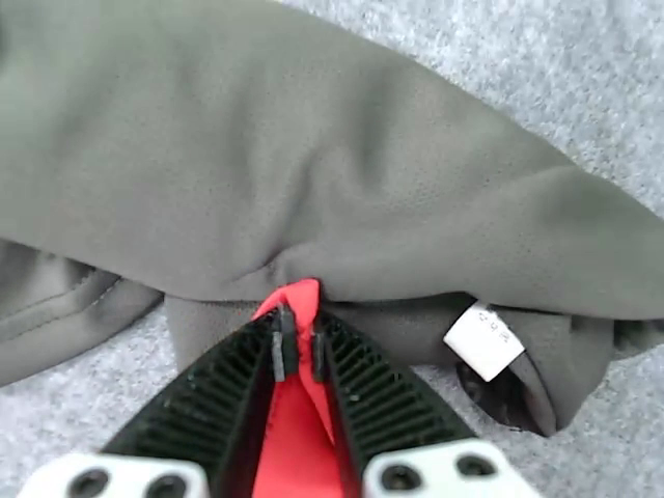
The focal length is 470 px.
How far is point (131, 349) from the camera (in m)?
0.15
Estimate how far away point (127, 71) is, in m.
0.13
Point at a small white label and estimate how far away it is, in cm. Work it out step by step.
Location: (482, 340)
Opposite edges: (460, 316), (507, 364)
Size in the image = sqrt((507 - 460)^2 + (364 - 316)^2) = 67 px
Physical size: about 1.8 cm
Distance = focal length * physical size / size in the image = 470 * 1.8 / 67 = 12.6 cm
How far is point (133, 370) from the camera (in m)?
0.15
